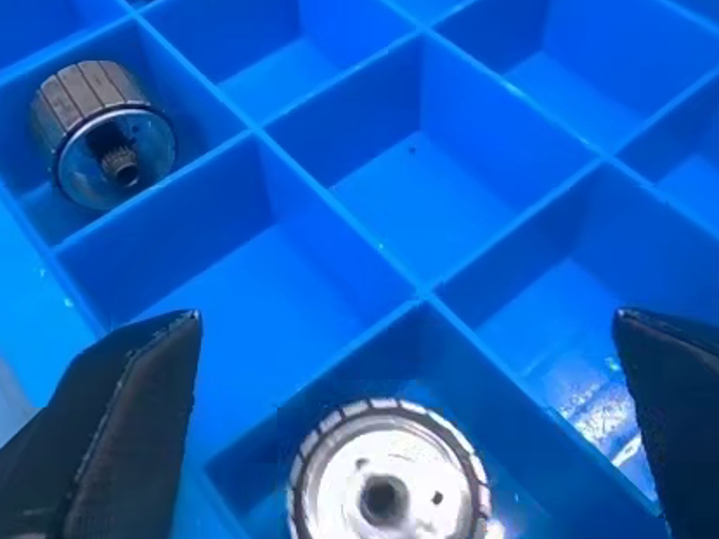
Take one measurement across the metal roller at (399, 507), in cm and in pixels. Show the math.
Real size ≈ 3.4 cm
Edge pixels: (288, 507), (489, 507)
Apparent size = 489 - 288 = 201 px
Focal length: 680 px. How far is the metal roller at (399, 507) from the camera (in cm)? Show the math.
Depth = focal length · real size / apparent size = 680 · 3.4 / 201 = 11.5 cm
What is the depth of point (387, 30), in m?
0.174
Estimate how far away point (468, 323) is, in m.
0.149
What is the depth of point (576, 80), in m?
0.192
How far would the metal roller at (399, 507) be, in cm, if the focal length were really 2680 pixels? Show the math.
Depth = focal length · real size / apparent size = 2680 · 3.4 / 201 = 45.3 cm
